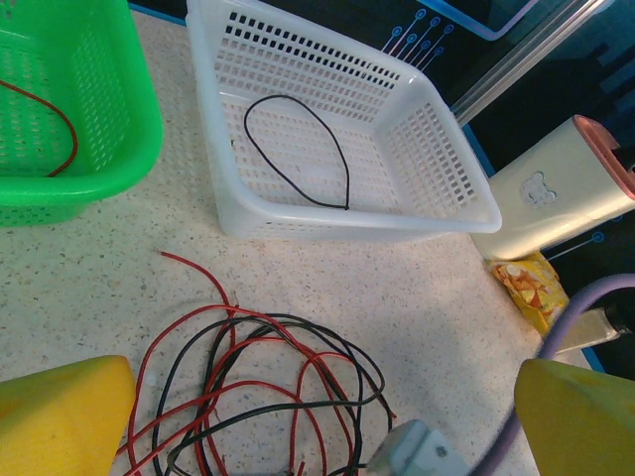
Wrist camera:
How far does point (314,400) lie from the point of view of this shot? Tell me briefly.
The depth is 33.0 centimetres.

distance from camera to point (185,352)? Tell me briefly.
It's about 28.8 centimetres away.

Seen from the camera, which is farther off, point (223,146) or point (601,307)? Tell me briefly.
Point (601,307) is farther.

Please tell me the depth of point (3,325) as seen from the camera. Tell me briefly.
Roughly 24.3 centimetres from the viewpoint.

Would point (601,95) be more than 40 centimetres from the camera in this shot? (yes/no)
yes

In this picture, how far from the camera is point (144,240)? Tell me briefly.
Point (144,240) sits about 32.0 centimetres away.

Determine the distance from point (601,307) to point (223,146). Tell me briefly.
They're about 54.0 centimetres apart.

